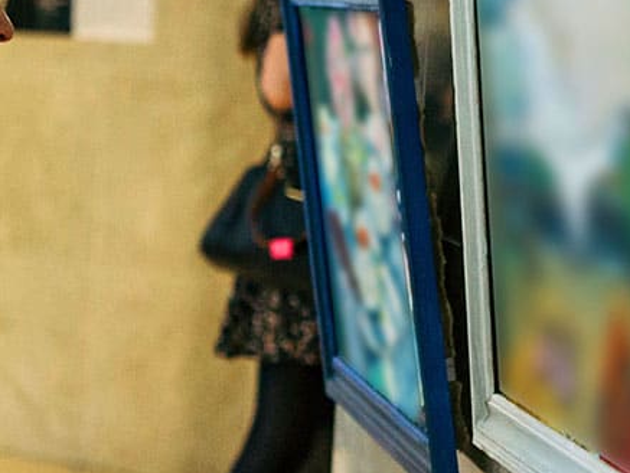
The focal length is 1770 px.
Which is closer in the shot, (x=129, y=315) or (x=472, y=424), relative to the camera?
(x=472, y=424)

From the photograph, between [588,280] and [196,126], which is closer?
[588,280]

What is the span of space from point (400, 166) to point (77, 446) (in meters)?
4.55

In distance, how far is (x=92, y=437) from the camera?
6248mm

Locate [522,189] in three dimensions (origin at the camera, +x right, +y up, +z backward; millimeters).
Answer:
(199, 45, -1699)

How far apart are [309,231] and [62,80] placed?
384 centimetres

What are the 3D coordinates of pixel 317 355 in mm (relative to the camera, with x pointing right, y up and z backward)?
(6, -251, -3751)

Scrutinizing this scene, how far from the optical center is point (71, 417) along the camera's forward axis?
247 inches

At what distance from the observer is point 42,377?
20.8 ft

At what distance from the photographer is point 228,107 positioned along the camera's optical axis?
598 centimetres

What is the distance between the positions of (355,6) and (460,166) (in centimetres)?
29

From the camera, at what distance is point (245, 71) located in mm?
5957

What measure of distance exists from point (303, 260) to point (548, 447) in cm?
216

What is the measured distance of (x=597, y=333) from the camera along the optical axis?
1.58 meters

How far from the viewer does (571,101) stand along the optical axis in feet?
5.04

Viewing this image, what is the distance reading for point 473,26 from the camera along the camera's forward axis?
178 cm

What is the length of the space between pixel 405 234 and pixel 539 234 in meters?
0.30

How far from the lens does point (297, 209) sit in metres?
3.83

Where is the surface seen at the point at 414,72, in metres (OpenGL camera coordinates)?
(0.11, 0.18, -1.91)

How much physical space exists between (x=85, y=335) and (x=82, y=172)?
574 mm

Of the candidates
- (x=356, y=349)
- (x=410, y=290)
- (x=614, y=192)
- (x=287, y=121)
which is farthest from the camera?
(x=287, y=121)

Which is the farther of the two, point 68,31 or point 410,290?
point 68,31

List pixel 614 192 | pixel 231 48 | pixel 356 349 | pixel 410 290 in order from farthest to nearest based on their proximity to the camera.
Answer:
pixel 231 48 > pixel 356 349 > pixel 410 290 > pixel 614 192
